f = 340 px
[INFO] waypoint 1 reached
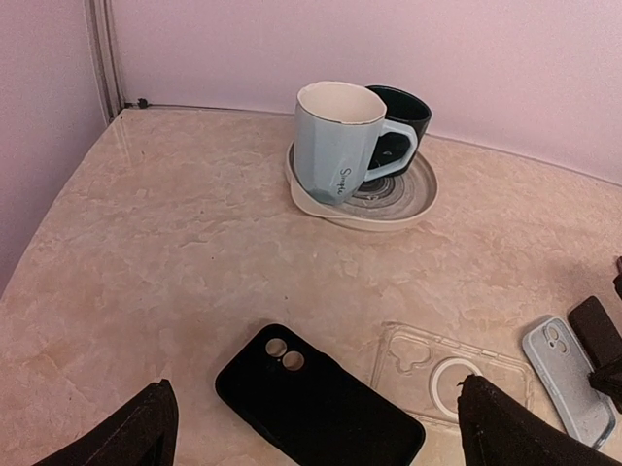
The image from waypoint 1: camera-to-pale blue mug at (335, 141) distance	29 cm
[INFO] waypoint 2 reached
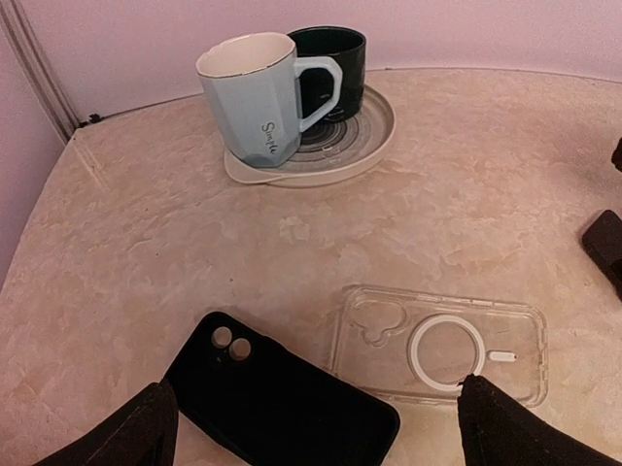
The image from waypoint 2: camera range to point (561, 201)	29 cm
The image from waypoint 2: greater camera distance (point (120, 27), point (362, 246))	point (120, 27)
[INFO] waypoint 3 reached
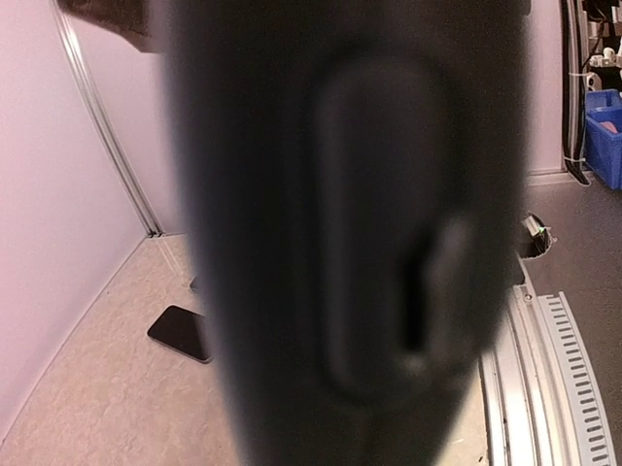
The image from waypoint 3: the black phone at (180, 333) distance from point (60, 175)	45 cm
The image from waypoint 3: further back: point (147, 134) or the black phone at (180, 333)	point (147, 134)
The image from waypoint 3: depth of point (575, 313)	33 cm
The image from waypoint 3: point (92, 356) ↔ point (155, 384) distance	17 cm
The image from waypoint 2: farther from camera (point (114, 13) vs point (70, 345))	point (114, 13)
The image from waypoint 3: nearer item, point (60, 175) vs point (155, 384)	point (155, 384)
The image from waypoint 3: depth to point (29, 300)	50 cm
